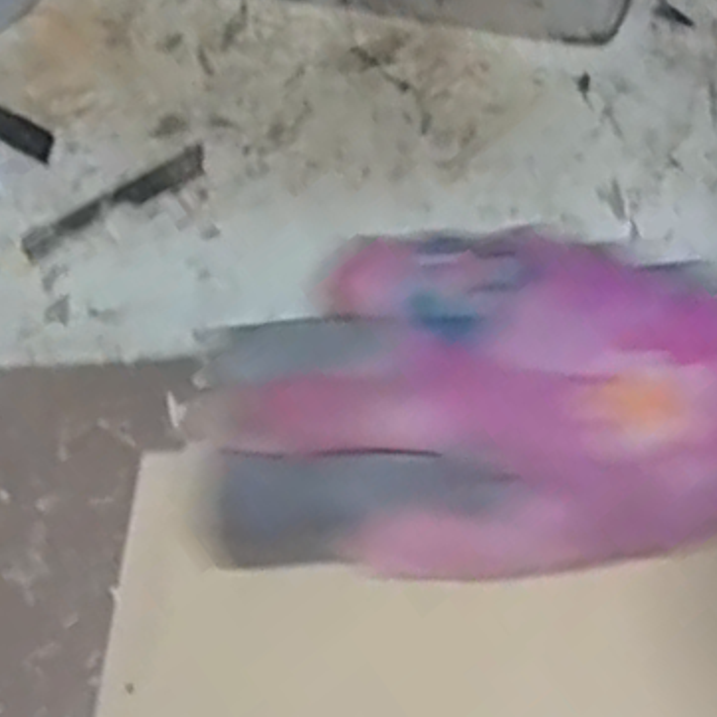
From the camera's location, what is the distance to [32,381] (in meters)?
0.525

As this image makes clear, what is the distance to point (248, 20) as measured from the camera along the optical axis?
2.031ft

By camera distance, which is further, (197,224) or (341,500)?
(197,224)

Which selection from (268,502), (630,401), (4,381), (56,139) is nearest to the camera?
(630,401)

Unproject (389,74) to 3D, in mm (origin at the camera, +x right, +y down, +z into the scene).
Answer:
(15, -136, 590)

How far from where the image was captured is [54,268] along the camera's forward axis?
0.569m

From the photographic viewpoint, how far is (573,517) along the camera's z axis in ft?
1.006

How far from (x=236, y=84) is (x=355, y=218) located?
0.341 ft

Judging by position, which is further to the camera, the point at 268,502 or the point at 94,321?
the point at 94,321

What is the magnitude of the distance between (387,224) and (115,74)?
168mm

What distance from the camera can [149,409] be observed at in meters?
0.509

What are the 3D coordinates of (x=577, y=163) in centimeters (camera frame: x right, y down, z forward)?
(9.8, -8.7, 54.7)

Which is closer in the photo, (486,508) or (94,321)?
(486,508)

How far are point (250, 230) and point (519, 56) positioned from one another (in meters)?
0.154

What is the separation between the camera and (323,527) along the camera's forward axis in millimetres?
330

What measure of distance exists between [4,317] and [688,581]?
33.7 centimetres

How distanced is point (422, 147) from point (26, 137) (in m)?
0.191

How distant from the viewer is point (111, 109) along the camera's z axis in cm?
60.5

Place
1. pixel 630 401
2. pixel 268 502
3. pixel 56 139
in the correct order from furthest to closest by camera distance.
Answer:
pixel 56 139 > pixel 268 502 > pixel 630 401

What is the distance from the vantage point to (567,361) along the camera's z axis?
12.14 inches

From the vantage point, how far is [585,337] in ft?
1.026

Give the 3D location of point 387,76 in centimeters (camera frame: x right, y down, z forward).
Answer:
(1.4, -13.5, 59.0)

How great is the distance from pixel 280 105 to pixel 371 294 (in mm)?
272
